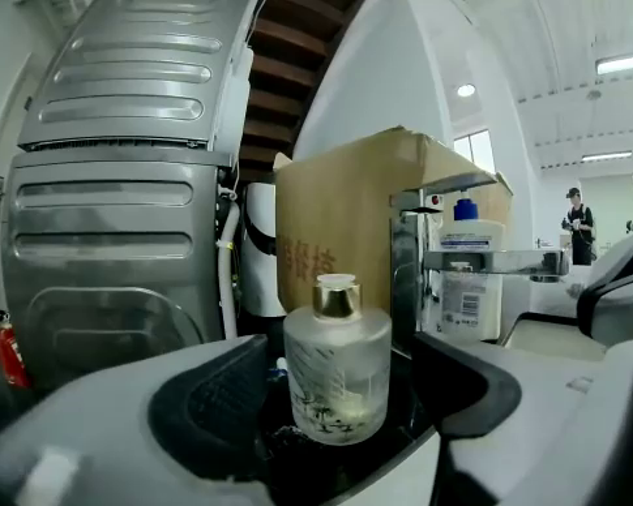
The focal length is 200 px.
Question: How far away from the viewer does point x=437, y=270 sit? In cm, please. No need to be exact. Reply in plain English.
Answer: Point x=437, y=270 lies at roughly 15 cm from the camera.

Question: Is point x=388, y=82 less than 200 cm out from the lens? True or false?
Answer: true

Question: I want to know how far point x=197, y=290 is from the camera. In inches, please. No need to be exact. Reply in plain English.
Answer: Point x=197, y=290 lies at roughly 14 in from the camera.

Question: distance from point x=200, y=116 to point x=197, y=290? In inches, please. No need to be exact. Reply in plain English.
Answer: The vector from point x=200, y=116 to point x=197, y=290 has a length of 13 in.

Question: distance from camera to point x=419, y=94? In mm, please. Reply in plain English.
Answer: The range from the camera to point x=419, y=94 is 691 mm.

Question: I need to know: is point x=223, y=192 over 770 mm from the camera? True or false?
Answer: false

